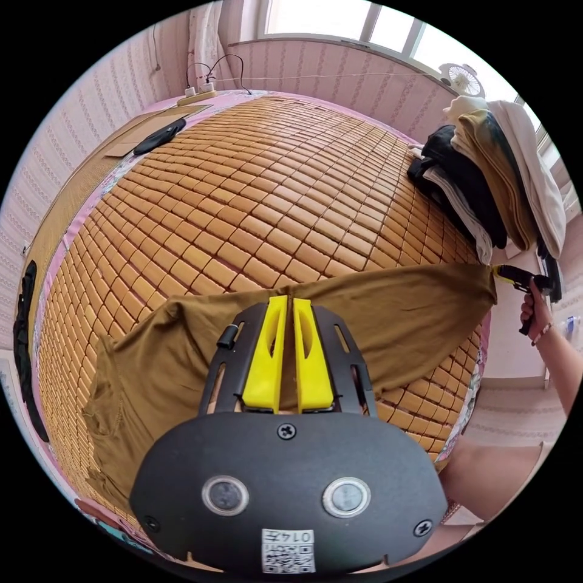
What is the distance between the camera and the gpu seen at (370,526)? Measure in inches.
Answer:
can't see any gpu
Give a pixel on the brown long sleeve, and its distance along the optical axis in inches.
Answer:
(395,322), 7.9 inches
